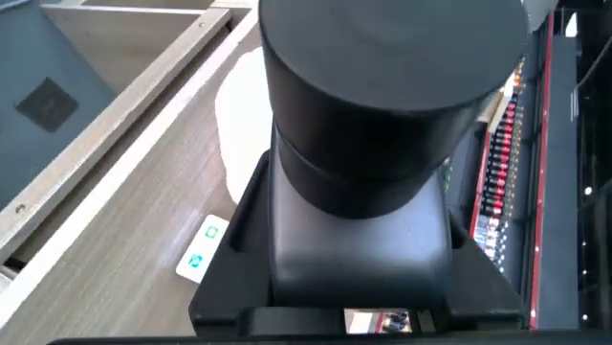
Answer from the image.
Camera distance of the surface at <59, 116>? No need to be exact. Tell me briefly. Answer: The surface at <59, 116> is at a depth of 86 centimeters.
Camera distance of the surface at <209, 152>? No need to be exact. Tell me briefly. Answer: The surface at <209, 152> is at a depth of 45 centimeters.
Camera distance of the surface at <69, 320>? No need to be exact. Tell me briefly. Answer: The surface at <69, 320> is at a depth of 32 centimeters.
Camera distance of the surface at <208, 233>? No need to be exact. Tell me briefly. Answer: The surface at <208, 233> is at a depth of 46 centimeters.
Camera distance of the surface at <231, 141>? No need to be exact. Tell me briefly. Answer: The surface at <231, 141> is at a depth of 44 centimeters.
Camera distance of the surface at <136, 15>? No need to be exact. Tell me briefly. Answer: The surface at <136, 15> is at a depth of 69 centimeters.
